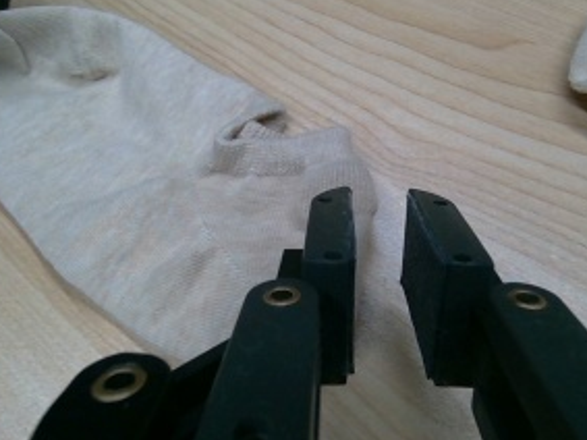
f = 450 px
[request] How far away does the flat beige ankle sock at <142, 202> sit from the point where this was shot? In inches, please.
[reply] 5.6 in
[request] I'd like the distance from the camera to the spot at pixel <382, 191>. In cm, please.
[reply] 13.6 cm
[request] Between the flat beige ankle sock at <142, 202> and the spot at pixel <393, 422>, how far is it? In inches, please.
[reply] 3.7 in
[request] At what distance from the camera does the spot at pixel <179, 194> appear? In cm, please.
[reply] 14.1 cm
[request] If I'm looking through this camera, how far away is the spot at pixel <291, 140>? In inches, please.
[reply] 5.4 in
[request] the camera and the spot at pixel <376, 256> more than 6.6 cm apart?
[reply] Yep
